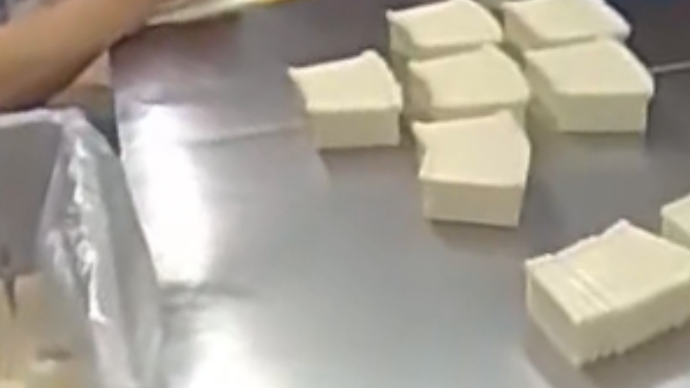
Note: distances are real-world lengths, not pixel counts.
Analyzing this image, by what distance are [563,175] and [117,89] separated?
478mm

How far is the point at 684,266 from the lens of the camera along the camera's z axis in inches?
37.19

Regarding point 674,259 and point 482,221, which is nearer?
point 674,259

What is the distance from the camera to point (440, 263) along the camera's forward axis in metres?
1.11

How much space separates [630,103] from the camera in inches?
47.04

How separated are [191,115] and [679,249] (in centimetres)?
53.5

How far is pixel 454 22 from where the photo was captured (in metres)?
1.35

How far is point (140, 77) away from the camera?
56.04 inches

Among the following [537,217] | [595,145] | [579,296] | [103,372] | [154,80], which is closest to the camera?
[103,372]

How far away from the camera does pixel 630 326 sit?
2.962 ft

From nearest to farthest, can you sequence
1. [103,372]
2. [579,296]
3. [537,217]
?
[103,372] → [579,296] → [537,217]

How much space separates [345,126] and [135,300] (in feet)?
1.51

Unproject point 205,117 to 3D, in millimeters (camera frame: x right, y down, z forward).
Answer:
(-131, -72, 1306)

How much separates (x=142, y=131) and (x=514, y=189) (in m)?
0.43

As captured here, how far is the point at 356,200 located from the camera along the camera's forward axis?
112.7 cm

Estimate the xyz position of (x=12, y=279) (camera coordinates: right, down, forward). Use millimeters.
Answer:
(-244, 63, 1018)

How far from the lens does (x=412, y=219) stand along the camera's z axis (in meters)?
1.10

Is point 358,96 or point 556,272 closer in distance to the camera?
point 556,272

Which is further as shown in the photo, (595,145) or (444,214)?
(595,145)

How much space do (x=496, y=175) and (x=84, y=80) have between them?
1.997ft

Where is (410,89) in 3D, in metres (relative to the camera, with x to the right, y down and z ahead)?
(0.056, -0.090, 1.213)

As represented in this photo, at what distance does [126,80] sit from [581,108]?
0.50m

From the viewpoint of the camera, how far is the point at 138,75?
1.43 m
